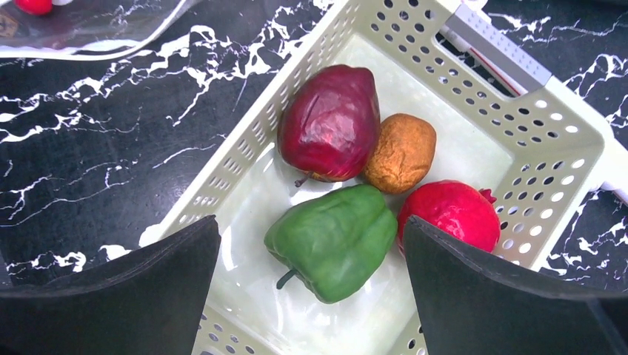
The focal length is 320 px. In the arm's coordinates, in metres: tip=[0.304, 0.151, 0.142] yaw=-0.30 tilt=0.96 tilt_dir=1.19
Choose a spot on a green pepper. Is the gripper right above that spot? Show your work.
Green pepper: at (330, 239)
Spot straight below the gripper: (290, 215)
Gap right in the image ≈ 0.026 m
Gap up in the image ≈ -0.015 m
Image right, in the arm's axes = (cos(yaw), sin(yaw)) = (cos(-0.30), sin(-0.30)) = (0.955, -0.296)
Image up, in the arm's axes = (-sin(yaw), cos(yaw)) = (0.296, 0.955)
Move = gap right × image right + gap up × image up = 0.026 × (0.955, -0.296) + (-0.015) × (0.296, 0.955) = (0.020, -0.022) m
Goal = tip + move = (0.304, 0.151) + (0.020, -0.022) = (0.324, 0.129) m
Distance to move = √(0.020² + (-0.022)²) = 0.030 m
Lined up (within 0.02 m)? 0.030 ≥ 0.02, so no
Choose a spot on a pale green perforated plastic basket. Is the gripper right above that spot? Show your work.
Pale green perforated plastic basket: at (522, 144)
Spot straight below the gripper: (290, 215)
Gap right in the image ≈ 0.204 m
Gap up in the image ≈ 0.059 m
Image right, in the arm's axes = (cos(yaw), sin(yaw)) = (cos(-0.30), sin(-0.30)) = (0.955, -0.296)
Image up, in the arm's axes = (-sin(yaw), cos(yaw)) = (0.296, 0.955)
Move = gap right × image right + gap up × image up = 0.204 × (0.955, -0.296) + 0.059 × (0.296, 0.955) = (0.212, -0.004) m
Goal = tip + move = (0.304, 0.151) + (0.212, -0.004) = (0.516, 0.147) m
Distance to move = √(0.212² + (-0.004)²) = 0.212 m
Lined up (within 0.02 m)? 0.212 ≥ 0.02, so no
